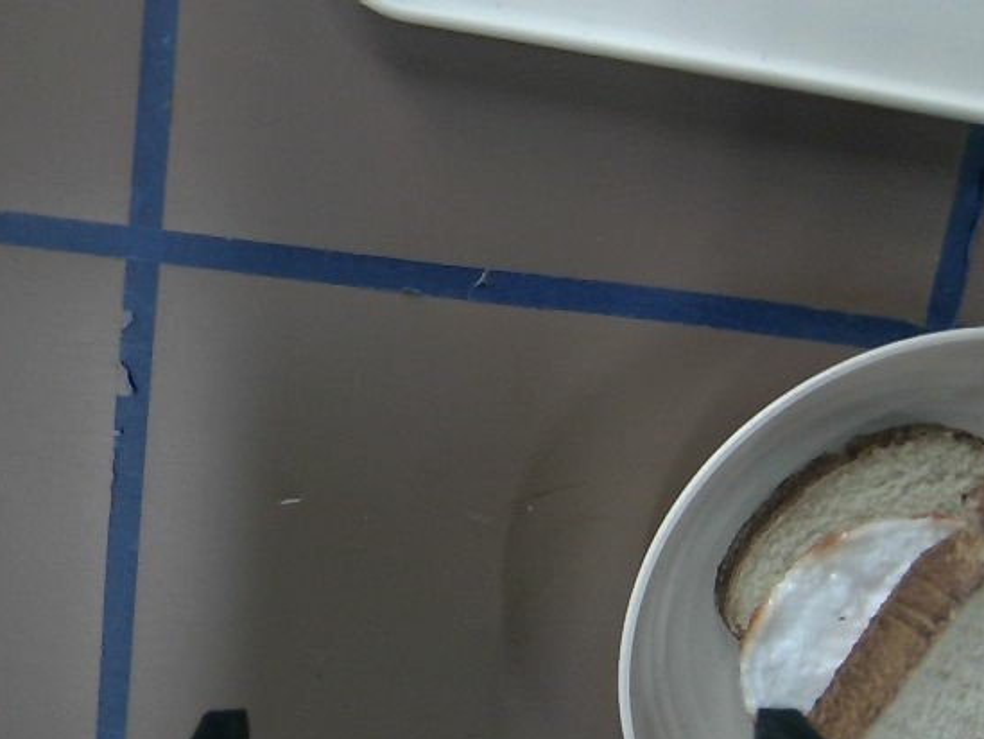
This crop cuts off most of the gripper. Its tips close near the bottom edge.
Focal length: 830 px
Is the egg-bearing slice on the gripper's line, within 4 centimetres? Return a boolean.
false
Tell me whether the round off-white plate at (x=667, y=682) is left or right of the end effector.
right
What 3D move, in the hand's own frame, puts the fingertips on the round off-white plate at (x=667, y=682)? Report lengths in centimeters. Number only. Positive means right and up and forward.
6.0, -3.0, 9.4
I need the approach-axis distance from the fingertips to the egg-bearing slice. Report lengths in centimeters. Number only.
8.5
